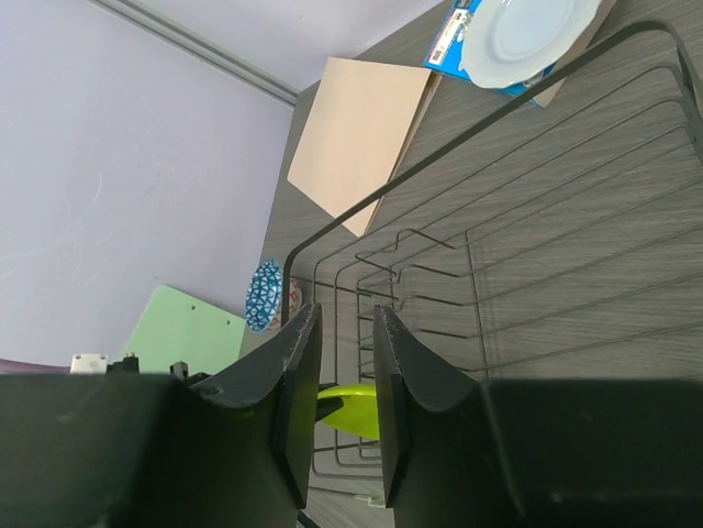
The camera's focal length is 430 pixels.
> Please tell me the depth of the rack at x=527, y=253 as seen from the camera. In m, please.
0.389 meters
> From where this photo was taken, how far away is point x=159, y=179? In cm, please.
76.1 centimeters
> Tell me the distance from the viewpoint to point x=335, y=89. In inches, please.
28.5 inches
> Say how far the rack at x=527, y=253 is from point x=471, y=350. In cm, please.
10.5 centimeters
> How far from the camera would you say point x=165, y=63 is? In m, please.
0.768 meters
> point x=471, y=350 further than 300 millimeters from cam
yes
